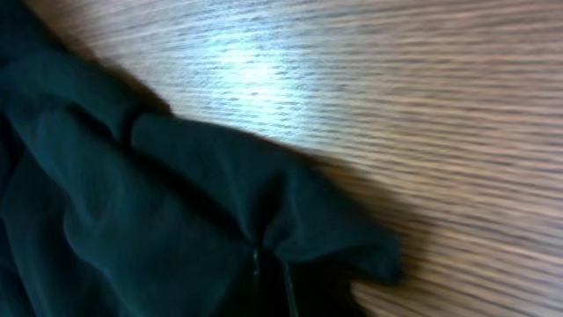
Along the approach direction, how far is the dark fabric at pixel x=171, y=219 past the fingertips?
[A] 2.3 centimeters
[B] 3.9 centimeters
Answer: A
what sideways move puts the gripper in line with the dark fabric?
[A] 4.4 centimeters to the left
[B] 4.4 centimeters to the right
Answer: A
